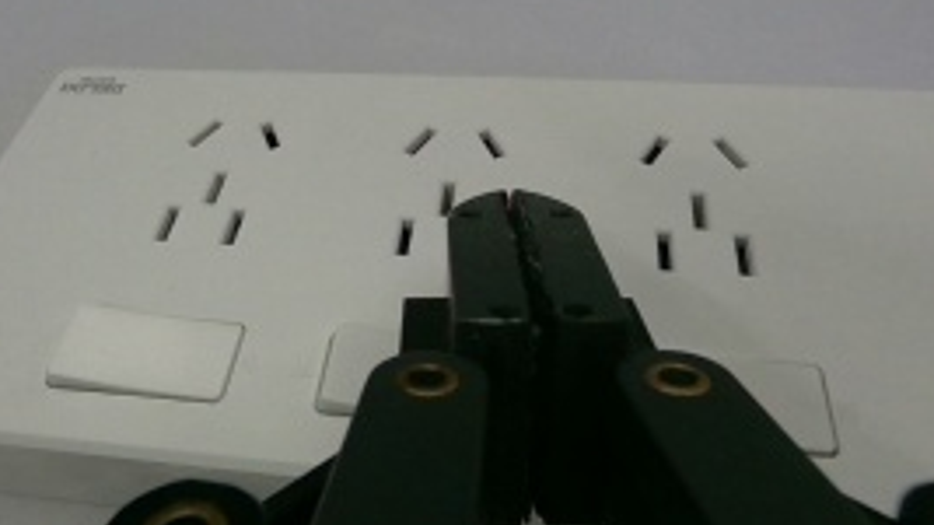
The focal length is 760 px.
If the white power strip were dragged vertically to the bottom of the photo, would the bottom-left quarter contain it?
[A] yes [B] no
[B]

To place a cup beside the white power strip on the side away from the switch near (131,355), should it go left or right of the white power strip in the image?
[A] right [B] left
[A]

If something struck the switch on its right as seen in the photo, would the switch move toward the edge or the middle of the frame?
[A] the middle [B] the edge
[B]

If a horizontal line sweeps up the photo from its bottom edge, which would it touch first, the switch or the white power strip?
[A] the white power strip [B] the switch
[B]

